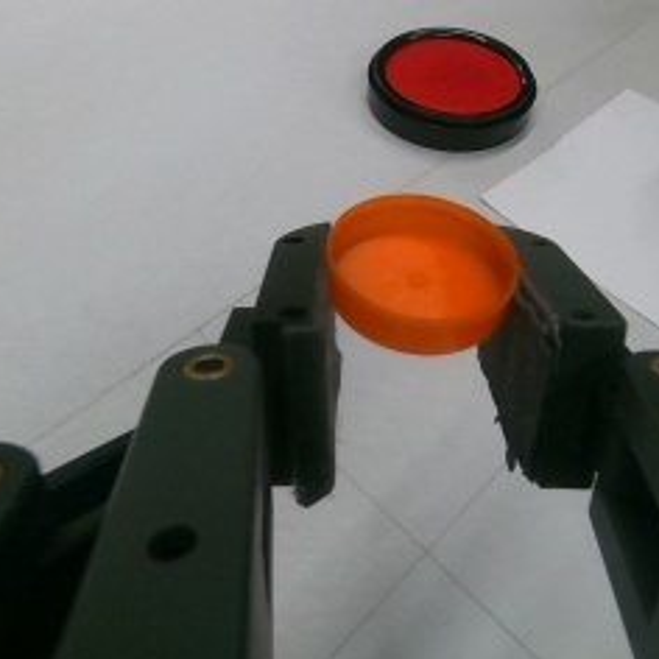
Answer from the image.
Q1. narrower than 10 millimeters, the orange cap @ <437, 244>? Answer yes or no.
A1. no

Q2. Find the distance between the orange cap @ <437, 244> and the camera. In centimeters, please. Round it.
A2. ~10 centimeters

